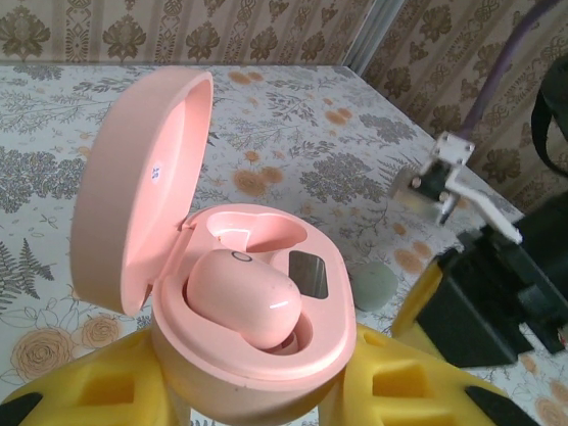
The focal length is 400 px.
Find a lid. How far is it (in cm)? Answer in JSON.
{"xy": [142, 171], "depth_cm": 6.0}
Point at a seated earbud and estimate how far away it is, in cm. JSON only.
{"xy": [235, 290], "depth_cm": 6.7}
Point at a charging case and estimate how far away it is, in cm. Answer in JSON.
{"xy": [129, 208], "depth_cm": 6.0}
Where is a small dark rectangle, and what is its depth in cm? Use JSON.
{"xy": [308, 275], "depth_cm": 8.5}
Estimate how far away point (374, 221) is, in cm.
52.9
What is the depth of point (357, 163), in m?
0.62
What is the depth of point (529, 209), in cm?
73.4
